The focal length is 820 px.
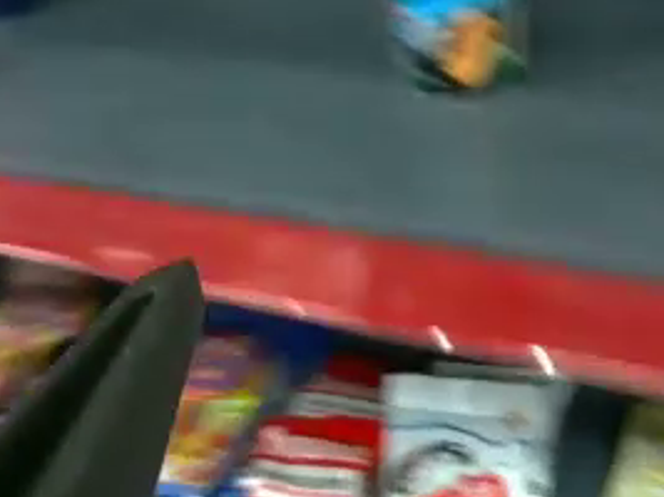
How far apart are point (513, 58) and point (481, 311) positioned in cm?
17.2

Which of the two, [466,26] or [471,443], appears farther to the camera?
[471,443]

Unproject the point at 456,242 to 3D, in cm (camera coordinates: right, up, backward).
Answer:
(5.2, 0.2, -33.7)

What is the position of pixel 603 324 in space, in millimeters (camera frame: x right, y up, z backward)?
(107, -30, -310)

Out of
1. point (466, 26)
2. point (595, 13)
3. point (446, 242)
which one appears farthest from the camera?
point (595, 13)

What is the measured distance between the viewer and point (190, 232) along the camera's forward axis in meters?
0.39

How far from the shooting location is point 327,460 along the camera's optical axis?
72.6 cm

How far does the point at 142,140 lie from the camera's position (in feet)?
1.51

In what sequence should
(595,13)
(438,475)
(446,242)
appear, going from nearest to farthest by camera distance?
1. (446,242)
2. (595,13)
3. (438,475)

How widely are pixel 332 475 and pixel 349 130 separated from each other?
0.38 meters

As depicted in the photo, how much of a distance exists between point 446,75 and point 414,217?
114 millimetres

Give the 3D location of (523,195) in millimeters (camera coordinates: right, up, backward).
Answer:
(86, 24, -360)

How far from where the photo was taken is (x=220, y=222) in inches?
15.21

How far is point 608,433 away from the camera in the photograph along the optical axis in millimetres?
739

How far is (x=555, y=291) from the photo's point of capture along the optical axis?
0.32m

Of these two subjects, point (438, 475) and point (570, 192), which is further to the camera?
point (438, 475)

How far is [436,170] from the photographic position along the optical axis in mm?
389

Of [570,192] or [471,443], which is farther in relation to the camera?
[471,443]

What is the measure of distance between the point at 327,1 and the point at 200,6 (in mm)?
96

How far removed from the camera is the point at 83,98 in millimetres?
523

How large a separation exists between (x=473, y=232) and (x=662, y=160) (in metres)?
0.10

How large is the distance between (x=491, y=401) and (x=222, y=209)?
16.64 inches

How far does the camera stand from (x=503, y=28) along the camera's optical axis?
42.3 centimetres
